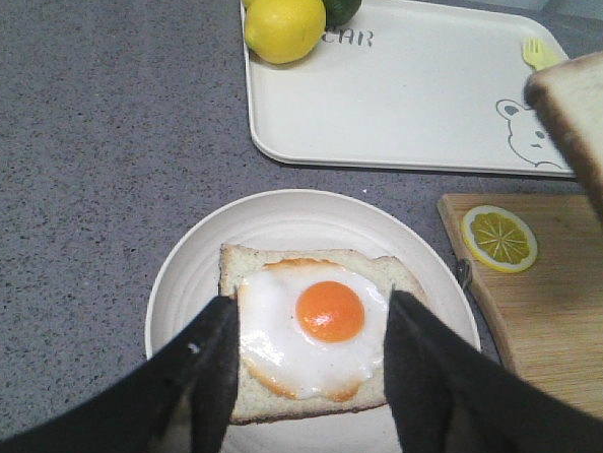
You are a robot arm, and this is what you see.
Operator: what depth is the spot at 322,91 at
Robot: 46.8 centimeters
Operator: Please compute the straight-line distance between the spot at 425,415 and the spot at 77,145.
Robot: 35.4 centimeters
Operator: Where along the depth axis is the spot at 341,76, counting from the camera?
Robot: 48.8 centimeters
